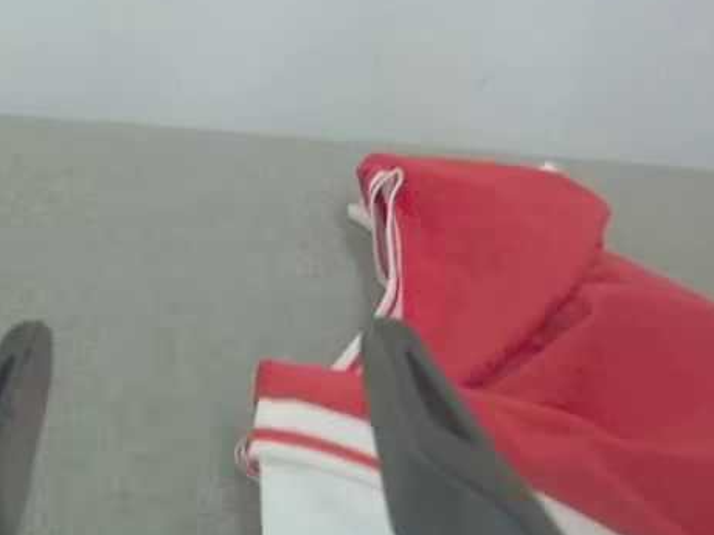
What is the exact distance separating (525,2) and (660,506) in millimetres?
485

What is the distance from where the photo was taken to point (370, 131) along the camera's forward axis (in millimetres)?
663

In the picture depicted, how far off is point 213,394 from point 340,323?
0.069m

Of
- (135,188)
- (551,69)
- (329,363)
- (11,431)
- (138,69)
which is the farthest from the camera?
(551,69)

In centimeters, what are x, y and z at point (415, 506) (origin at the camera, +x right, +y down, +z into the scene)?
(0.7, 2.9, 9.2)

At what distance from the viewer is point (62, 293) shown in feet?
0.958

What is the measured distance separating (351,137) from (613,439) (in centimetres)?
45.6

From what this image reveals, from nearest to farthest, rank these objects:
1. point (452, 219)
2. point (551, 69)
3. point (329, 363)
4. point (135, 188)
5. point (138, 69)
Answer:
point (329, 363) → point (452, 219) → point (135, 188) → point (138, 69) → point (551, 69)

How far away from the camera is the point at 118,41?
22.79 inches

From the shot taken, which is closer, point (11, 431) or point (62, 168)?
point (11, 431)

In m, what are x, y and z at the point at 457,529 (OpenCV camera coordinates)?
(0.011, 0.028, 0.083)

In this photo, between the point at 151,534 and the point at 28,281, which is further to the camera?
the point at 28,281

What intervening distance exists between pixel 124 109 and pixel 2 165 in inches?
9.46

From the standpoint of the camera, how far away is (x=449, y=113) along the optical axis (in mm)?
673

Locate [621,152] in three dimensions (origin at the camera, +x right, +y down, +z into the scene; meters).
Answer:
(0.227, -0.099, 0.727)

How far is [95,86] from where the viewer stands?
23.30 inches

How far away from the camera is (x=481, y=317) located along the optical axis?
0.298 meters

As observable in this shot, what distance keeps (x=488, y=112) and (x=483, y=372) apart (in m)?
0.438

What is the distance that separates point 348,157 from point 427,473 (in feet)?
1.254

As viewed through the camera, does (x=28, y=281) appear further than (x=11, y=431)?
Yes

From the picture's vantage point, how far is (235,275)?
0.326 metres

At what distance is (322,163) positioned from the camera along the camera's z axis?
444mm

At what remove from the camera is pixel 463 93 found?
667 millimetres
